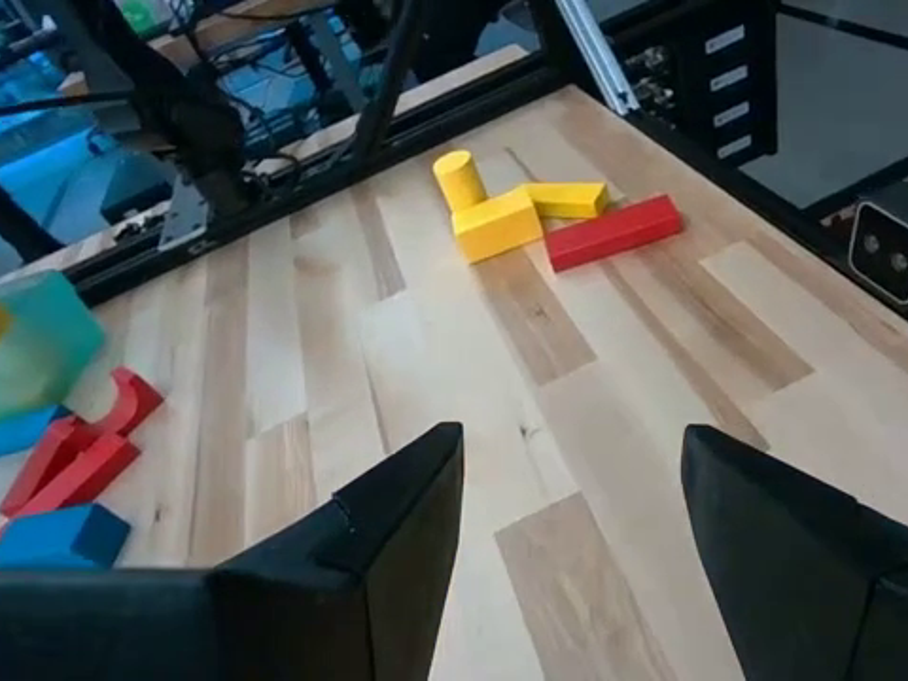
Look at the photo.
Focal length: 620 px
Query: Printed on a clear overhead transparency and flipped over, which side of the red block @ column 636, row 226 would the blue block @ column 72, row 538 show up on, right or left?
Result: right
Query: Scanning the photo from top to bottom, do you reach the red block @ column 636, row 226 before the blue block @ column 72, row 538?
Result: yes
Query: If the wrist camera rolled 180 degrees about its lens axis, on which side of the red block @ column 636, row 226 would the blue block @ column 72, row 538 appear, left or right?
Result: right
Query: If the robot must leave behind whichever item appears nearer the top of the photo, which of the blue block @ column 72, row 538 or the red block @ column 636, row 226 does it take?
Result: the blue block
